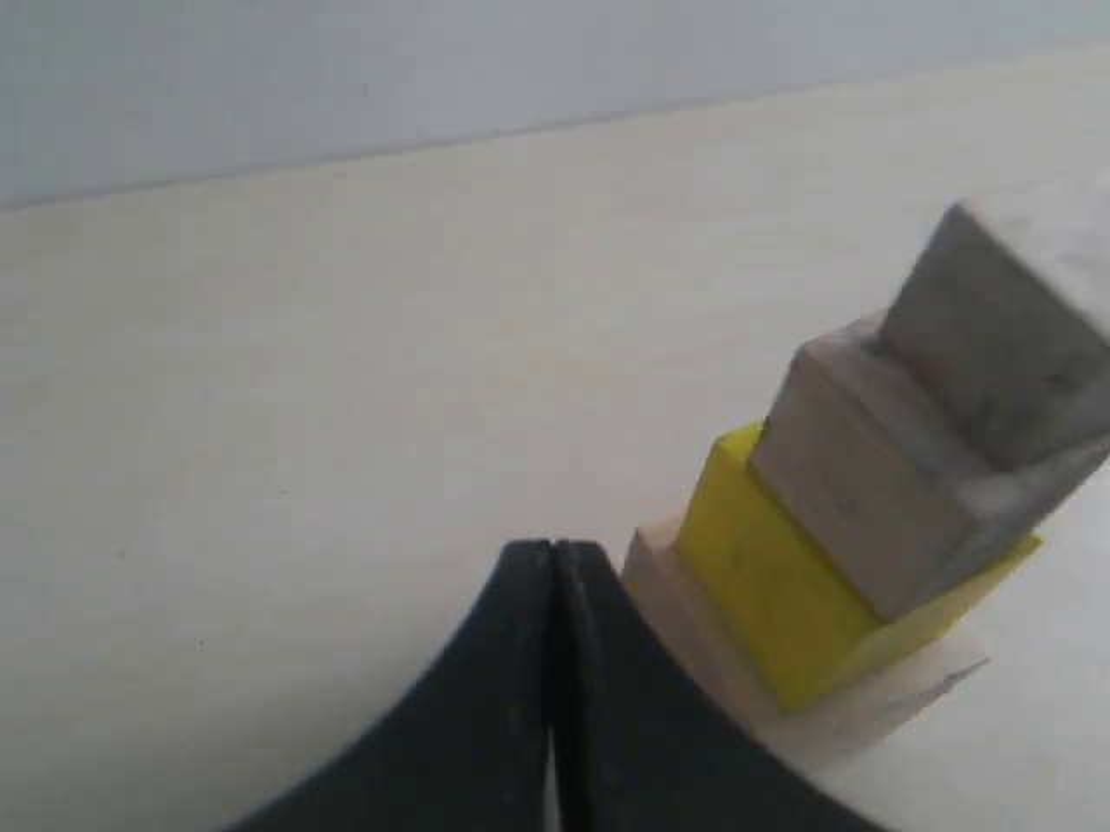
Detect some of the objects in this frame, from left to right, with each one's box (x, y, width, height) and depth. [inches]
wooden block: [623, 517, 366, 256], 10.7 in
yellow block: [676, 425, 365, 284], 8.7 in
wooden block: [751, 319, 359, 302], 7.3 in
wooden block: [881, 170, 229, 298], 6.3 in

